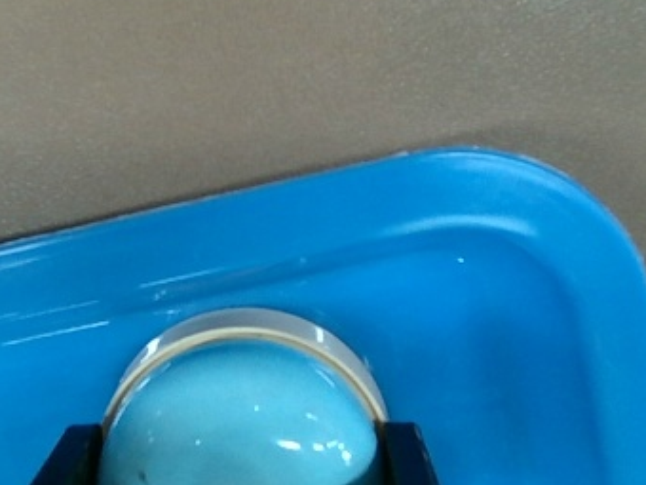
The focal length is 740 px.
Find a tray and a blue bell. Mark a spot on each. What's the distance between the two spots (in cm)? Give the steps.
Tray: at (569, 227), depth ≈ 13.2 cm
Blue bell: at (247, 442), depth ≈ 13.1 cm
Gap in the image plane ≈ 6.9 cm
Depth gap = 13.2 - 13.1 = 0.1 cm
Straight-line distance = sqrt(gap in the image plane^2 + depth gap^2) = sqrt(6.9^2 + 0.1^2) = 6.9 cm
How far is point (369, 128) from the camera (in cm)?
16.3
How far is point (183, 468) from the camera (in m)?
0.131
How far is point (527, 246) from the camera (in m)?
0.134
